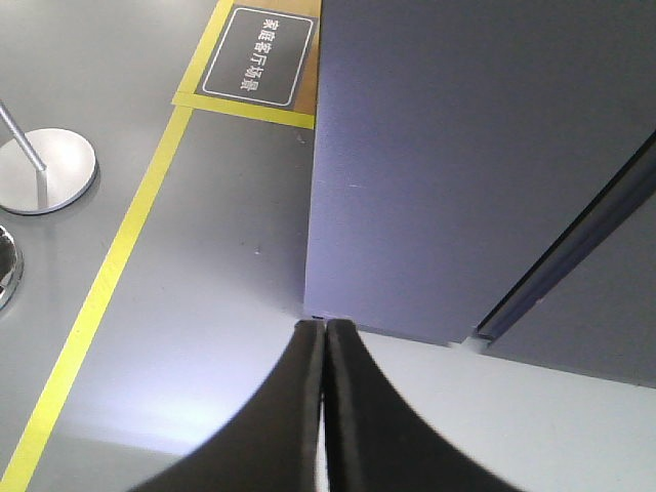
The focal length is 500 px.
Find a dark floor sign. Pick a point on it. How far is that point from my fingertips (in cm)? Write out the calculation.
Where the fingertips would meet: at (327, 353), depth ≈ 12.0 cm
Dark floor sign: at (260, 51), depth ≈ 166.5 cm
Forward = object depth - fingertip depth = 166.5 - 12.0 = 154.5 cm
Right of the fingertips ≈ -21.6 cm
Down from the fingertips ≈ -60.8 cm
Straight-line distance = √(forward² + right² + down²) = √(154.5² + (-21.6)² + (-60.8)²) = 167.4 cm
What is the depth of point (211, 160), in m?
1.42
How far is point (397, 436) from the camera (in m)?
0.07
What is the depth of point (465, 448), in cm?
105.6
